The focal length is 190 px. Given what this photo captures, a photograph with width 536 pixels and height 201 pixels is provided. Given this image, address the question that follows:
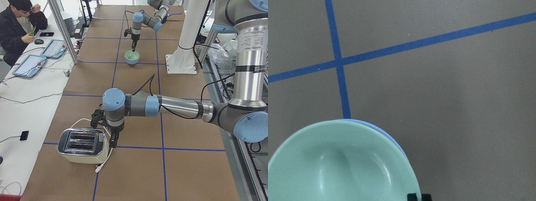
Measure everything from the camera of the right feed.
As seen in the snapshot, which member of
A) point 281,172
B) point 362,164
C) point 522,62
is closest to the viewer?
point 281,172

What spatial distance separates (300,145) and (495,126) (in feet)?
0.691

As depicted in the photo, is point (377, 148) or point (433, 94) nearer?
point (377, 148)

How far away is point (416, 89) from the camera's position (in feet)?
0.792

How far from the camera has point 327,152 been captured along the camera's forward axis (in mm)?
201

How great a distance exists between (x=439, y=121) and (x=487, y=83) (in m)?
0.074

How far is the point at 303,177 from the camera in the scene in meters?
0.193

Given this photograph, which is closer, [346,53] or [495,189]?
[495,189]

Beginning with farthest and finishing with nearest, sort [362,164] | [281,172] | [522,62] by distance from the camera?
1. [522,62]
2. [362,164]
3. [281,172]

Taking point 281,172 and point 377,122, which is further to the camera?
point 377,122

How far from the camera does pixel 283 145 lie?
175 millimetres

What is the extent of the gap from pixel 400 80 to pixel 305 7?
0.172m

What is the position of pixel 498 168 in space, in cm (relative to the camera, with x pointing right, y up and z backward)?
(11.0, -8.0, -22.2)

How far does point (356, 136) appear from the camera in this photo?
192 mm

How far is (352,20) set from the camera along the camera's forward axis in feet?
0.855

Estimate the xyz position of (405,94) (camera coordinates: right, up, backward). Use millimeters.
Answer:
(5, 7, -242)

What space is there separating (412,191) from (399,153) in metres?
0.038

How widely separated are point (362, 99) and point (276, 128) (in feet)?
0.410

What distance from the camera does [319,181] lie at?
0.203m

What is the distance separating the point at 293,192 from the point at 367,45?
18.6 cm

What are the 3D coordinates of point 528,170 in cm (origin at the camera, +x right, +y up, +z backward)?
(14.4, -8.0, -21.8)

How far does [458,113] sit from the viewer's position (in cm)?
23.3

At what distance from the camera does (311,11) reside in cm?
26.9
